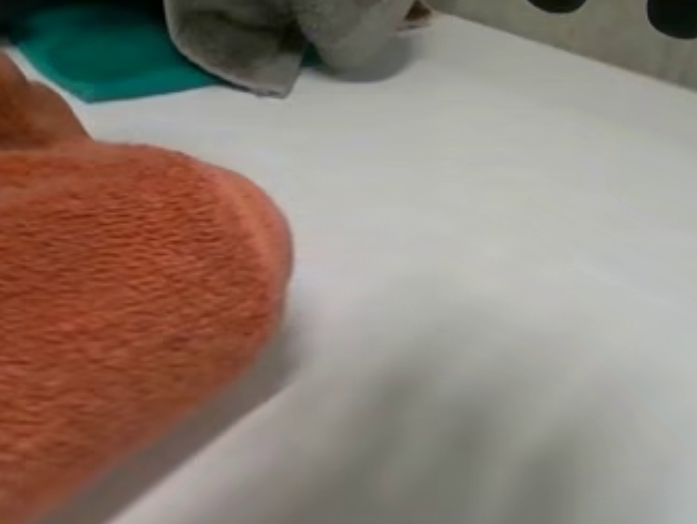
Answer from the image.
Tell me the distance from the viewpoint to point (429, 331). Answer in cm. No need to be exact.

28 centimeters

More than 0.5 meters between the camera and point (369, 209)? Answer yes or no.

No

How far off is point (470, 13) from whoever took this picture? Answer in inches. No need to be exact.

29 inches

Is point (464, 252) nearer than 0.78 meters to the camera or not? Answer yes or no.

Yes

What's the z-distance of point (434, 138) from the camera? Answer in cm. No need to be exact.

45 centimeters

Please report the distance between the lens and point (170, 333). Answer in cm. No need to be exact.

19 centimeters

